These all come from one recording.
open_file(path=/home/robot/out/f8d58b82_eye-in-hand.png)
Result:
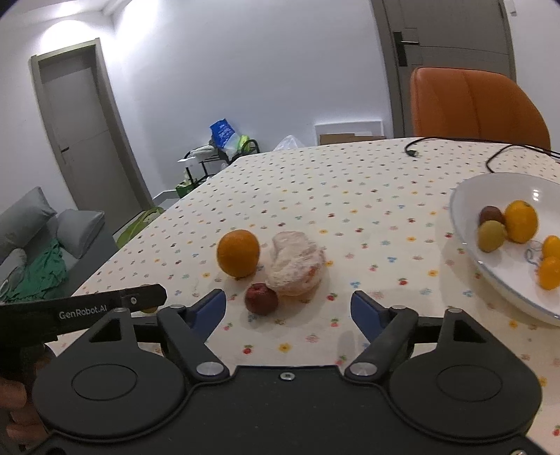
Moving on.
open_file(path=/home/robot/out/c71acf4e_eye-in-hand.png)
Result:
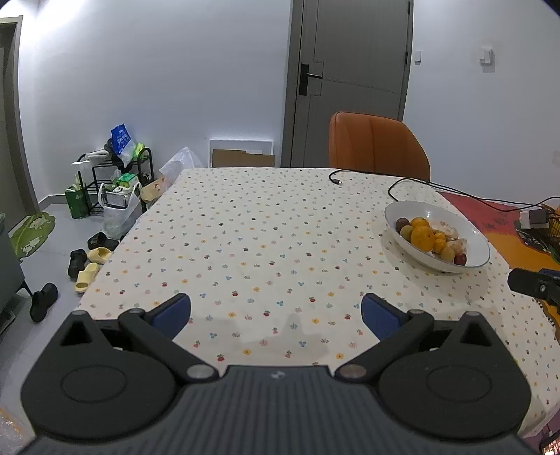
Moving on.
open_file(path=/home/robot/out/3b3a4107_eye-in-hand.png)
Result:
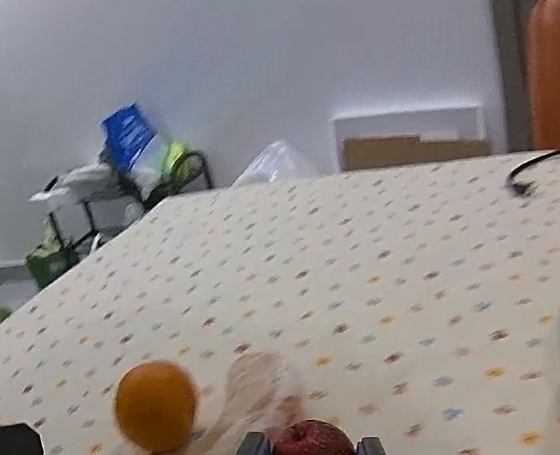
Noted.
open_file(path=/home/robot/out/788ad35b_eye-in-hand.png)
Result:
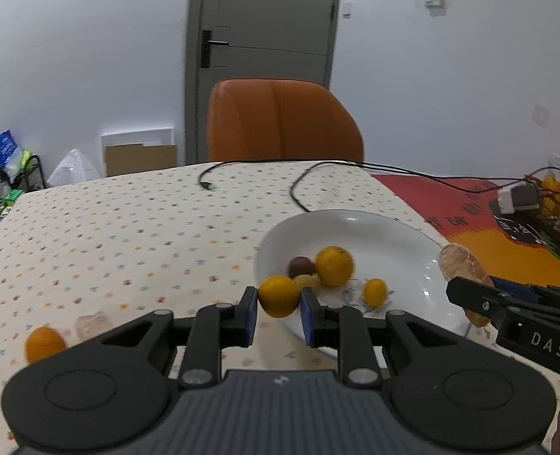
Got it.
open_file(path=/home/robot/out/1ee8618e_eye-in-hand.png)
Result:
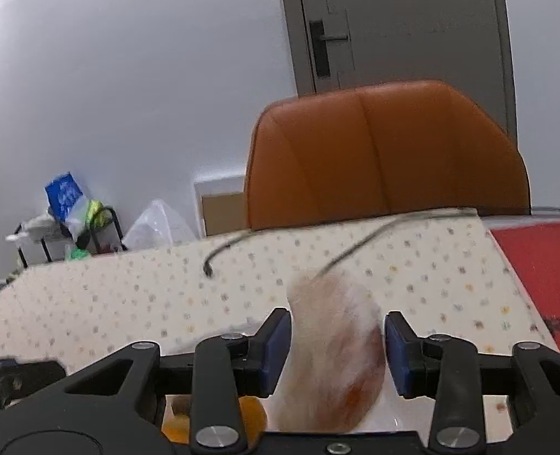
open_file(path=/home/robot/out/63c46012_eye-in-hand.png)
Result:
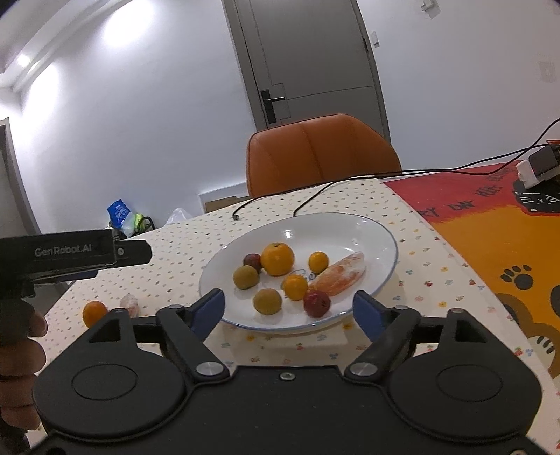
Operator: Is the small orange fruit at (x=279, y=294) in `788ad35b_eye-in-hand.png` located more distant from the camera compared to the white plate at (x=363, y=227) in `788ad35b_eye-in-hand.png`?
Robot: No.
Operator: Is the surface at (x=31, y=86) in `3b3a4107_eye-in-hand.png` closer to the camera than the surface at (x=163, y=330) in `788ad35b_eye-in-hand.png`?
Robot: No.
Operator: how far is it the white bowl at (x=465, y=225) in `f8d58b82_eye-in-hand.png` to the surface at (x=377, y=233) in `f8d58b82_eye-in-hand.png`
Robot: 8.9 centimetres.
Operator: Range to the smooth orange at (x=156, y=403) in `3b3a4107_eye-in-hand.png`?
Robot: 25.3 centimetres.
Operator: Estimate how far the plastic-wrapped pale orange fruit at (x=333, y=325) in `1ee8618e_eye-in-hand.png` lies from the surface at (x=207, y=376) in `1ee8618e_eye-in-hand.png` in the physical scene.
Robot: 6.4 centimetres.
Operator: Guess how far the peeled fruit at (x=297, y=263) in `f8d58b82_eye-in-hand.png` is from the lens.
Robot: 20.6 centimetres.
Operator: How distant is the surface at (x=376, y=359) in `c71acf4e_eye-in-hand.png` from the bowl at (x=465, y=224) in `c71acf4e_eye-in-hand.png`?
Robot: 49.7 centimetres.
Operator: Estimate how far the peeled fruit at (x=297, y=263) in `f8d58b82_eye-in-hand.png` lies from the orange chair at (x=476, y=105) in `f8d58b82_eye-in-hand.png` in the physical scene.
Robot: 68.6 centimetres.
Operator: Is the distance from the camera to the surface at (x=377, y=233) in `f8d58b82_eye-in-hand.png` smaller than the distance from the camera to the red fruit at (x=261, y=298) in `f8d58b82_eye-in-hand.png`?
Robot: No.
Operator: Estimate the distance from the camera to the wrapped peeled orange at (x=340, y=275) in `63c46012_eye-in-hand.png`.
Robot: 24.8 centimetres.
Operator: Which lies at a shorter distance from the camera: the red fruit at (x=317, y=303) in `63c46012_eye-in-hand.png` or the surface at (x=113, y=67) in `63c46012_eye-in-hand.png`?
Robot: The red fruit at (x=317, y=303) in `63c46012_eye-in-hand.png`.
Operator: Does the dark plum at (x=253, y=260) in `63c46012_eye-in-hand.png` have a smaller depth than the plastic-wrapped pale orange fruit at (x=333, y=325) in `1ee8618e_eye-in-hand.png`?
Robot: No.
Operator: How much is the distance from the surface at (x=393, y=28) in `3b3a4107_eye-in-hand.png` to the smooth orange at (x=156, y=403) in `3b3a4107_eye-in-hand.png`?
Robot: 163.4 centimetres.
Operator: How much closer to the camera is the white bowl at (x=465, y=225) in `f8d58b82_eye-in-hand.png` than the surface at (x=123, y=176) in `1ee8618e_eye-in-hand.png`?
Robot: 172.3 centimetres.
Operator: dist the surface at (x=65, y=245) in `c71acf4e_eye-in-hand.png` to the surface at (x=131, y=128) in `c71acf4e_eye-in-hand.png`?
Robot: 104.2 centimetres.
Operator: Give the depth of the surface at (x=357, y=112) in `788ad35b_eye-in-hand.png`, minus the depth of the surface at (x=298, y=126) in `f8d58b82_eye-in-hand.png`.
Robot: -32.0 centimetres.
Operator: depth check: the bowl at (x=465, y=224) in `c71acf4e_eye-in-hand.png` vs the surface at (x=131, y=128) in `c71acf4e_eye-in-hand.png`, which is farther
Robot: The surface at (x=131, y=128) in `c71acf4e_eye-in-hand.png`.
